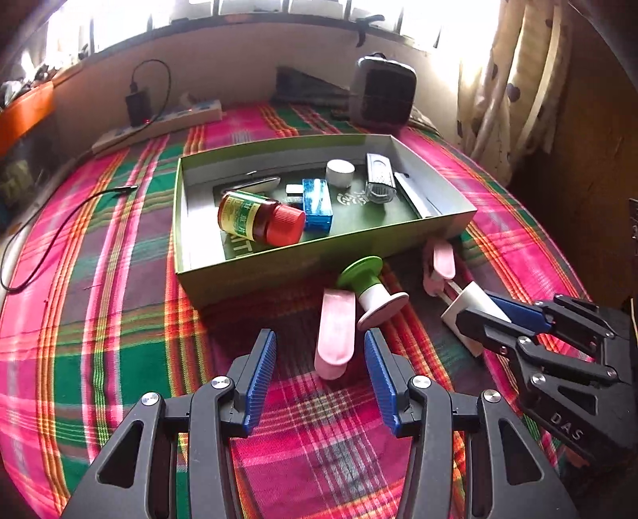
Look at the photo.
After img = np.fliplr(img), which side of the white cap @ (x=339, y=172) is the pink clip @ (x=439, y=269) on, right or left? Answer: Left.
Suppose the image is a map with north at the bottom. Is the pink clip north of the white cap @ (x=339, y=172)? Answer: Yes.
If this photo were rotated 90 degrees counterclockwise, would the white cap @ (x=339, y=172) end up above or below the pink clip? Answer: Below.
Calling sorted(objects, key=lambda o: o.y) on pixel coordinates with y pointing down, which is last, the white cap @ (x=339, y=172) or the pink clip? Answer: The pink clip.
